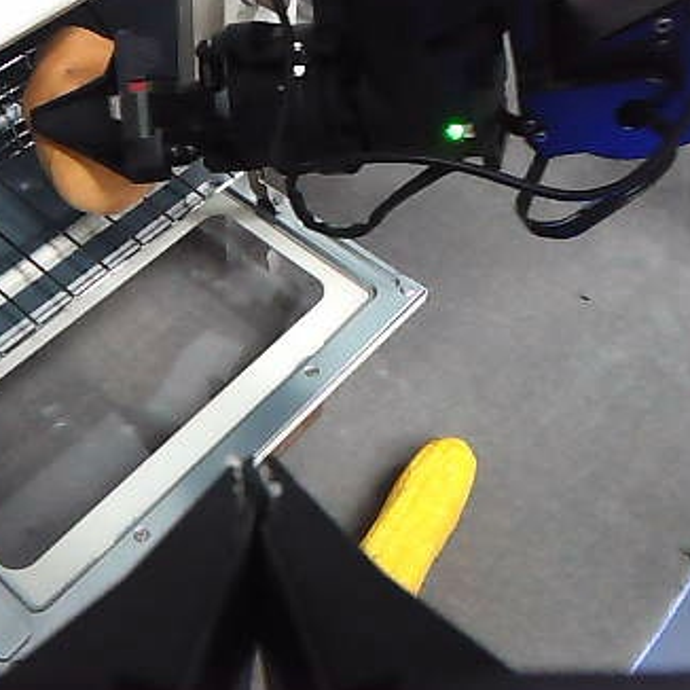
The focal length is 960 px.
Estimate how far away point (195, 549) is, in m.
0.100
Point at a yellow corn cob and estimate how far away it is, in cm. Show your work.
Position in the image: (420, 515)
Edge pixels: (393, 491), (453, 526)
Size in pixels = sqrt((453 - 393)^2 + (526 - 491)^2) = 69 px
True size ≈ 3.3 cm
Distance from the camera = focal length * true size / size in pixels = 960 * 3.3 / 69 = 45.9 cm
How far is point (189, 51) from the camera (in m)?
0.539
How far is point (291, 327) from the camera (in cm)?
56.9
